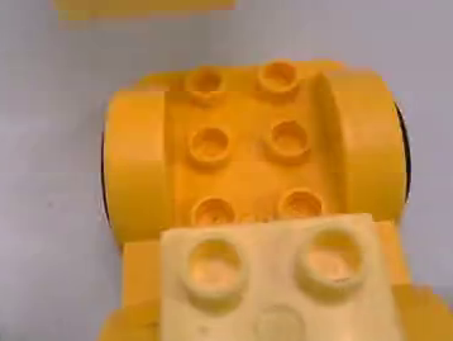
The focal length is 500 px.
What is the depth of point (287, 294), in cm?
6.9
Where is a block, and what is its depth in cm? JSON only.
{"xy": [281, 335], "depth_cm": 6.6}
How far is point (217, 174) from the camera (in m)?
0.10
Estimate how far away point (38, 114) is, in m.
0.14
